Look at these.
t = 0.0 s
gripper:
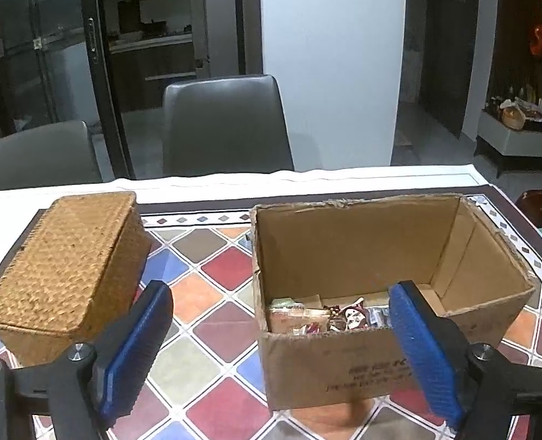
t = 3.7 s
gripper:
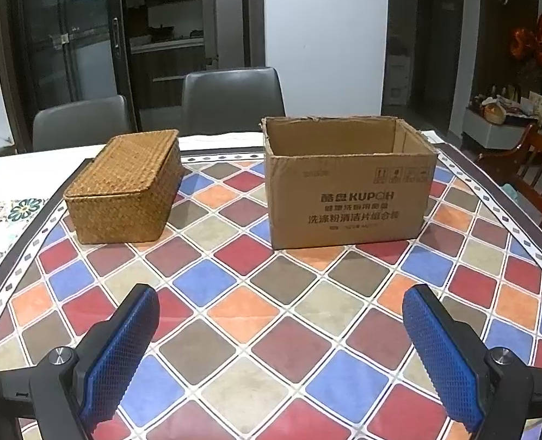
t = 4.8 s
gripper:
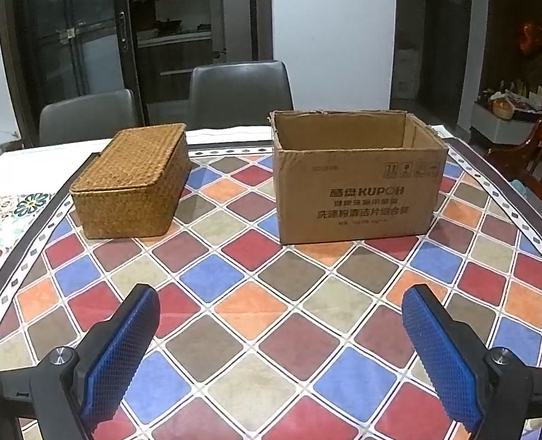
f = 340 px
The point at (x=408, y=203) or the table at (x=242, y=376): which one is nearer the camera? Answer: table at (x=242, y=376)
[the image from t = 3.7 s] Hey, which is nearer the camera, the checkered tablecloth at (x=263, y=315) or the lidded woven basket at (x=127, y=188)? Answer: checkered tablecloth
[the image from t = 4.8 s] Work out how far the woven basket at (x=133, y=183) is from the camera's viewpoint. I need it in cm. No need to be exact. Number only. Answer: 46
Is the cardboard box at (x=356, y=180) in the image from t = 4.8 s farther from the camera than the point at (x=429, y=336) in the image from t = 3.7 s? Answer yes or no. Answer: Yes
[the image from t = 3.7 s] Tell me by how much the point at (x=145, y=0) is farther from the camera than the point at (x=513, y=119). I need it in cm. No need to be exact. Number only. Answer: 103
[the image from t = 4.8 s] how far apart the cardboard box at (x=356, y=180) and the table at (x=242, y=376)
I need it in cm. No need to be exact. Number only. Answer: 27
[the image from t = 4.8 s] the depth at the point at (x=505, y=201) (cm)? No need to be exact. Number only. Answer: 54
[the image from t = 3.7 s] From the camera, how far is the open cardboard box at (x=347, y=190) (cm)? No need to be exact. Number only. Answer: 43
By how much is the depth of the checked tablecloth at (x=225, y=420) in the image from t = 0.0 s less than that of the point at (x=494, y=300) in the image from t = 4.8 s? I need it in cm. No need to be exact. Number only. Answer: 7
